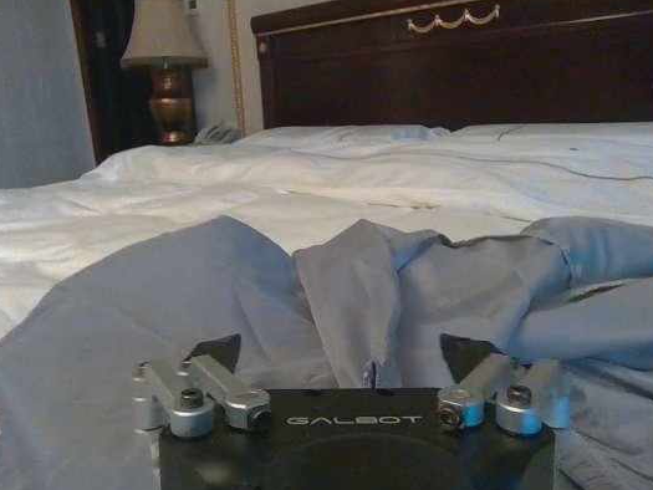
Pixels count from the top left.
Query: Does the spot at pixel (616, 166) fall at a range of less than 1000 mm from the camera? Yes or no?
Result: Yes
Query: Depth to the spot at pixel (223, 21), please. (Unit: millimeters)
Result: 2472
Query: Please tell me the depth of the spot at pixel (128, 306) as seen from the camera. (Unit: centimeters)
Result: 26.1
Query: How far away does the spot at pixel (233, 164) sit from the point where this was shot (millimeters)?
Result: 1203
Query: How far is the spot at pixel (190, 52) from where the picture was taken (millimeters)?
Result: 2393
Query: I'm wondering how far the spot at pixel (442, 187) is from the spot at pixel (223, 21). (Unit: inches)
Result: 82.0
